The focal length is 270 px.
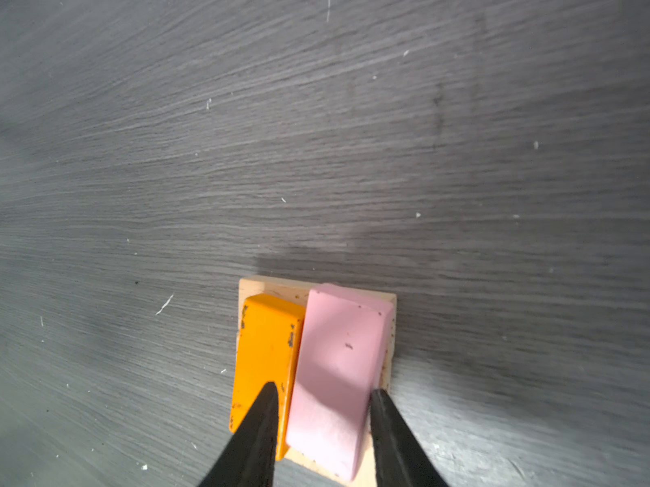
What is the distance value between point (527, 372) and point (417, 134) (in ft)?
0.304

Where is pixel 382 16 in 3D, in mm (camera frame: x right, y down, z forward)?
(24, -90, 115)

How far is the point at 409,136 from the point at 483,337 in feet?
0.260

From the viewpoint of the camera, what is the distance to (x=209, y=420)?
0.166 m

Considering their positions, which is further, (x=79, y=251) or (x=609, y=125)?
(x=79, y=251)

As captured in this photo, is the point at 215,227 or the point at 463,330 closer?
the point at 463,330

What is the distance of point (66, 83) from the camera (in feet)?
0.745

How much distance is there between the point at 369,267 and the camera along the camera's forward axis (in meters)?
0.121

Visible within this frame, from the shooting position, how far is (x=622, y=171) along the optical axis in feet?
0.279

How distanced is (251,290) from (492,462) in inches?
4.61

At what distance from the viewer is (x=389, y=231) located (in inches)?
4.60

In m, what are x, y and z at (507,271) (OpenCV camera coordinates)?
(0.066, 0.010, 0.099)

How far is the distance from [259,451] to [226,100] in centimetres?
15.4

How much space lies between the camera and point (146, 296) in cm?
18.9

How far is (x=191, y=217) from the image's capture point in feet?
0.548

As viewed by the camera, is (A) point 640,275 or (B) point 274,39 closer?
(A) point 640,275

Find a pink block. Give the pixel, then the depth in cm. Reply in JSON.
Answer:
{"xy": [341, 358], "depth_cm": 9.5}

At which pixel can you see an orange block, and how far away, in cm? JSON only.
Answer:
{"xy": [266, 350], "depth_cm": 11.1}

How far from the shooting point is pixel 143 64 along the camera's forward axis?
0.183 meters
